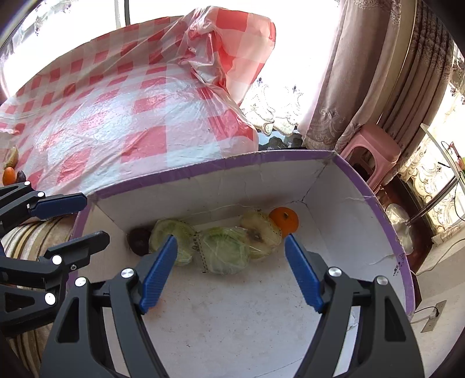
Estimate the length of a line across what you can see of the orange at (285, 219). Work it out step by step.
Real span ≈ 4.1 cm
Edge pixels: (277, 207), (293, 232)
Span in the image = √((293 − 277)² + (232 − 207)²) = 30 px
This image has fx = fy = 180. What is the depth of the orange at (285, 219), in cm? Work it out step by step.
Depth = focal length × real span / span in the image = 180 × 4.1 / 30 = 24.6 cm
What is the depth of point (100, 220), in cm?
16.0
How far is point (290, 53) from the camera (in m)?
0.671
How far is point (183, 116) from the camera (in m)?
0.226
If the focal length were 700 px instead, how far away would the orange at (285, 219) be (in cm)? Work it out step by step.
Depth = focal length × real span / span in the image = 700 × 4.1 / 30 = 95.7 cm
